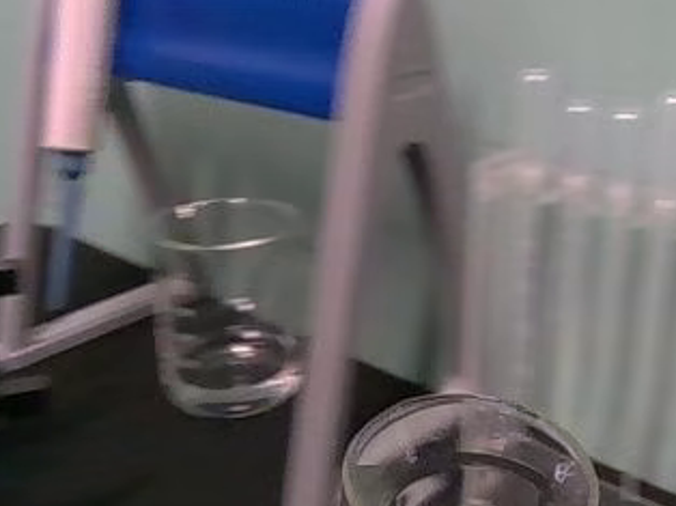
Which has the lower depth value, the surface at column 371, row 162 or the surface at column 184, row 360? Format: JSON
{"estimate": "surface at column 371, row 162"}
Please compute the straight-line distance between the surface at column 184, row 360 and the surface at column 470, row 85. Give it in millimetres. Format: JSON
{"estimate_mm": 242}
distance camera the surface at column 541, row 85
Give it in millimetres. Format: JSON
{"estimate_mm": 376}
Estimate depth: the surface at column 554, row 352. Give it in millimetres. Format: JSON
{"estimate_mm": 479}
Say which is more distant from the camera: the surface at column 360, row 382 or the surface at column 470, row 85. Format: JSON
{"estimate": "surface at column 360, row 382"}
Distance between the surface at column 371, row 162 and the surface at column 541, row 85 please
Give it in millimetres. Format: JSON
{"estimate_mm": 85}
